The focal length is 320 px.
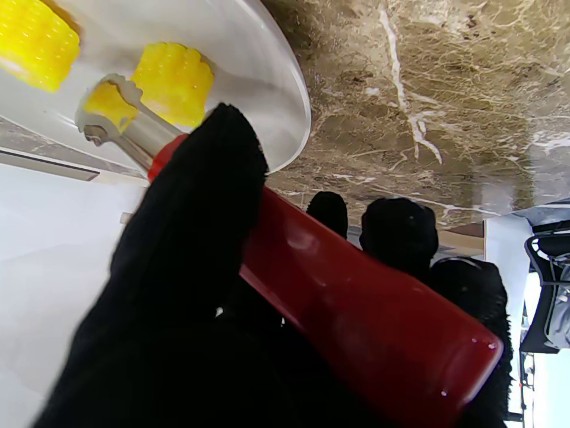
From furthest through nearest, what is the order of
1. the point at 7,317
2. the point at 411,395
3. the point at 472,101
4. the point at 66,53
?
the point at 7,317
the point at 472,101
the point at 66,53
the point at 411,395

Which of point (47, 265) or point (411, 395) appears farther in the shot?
point (47, 265)

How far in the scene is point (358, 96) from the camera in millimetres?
225

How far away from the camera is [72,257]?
48.7 cm

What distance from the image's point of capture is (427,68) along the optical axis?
0.193m

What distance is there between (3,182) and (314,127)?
20.62 inches

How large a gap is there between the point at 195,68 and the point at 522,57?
18.2 cm

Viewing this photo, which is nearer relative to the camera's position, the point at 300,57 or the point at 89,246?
the point at 300,57

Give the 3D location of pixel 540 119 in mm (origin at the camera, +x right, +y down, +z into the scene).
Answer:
(173, -64, 223)

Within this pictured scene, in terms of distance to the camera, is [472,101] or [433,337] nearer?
[433,337]

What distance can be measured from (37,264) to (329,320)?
1.801ft

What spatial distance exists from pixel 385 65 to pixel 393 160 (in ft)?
0.403

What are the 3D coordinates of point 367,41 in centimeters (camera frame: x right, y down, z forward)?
(4.5, -9.4, 18.1)

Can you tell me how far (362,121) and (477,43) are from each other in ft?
0.300

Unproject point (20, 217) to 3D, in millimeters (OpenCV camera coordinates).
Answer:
(-411, 6, 488)

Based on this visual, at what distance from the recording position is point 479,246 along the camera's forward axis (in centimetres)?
68.4

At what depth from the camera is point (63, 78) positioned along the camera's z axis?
0.181 metres

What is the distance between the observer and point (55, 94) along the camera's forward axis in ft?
0.832

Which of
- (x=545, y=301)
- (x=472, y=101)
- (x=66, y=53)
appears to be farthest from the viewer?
(x=545, y=301)

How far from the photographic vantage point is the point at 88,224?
0.509m

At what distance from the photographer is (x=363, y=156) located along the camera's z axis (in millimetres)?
304

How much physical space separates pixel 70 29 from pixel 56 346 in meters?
0.444

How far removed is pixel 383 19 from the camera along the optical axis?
166 mm
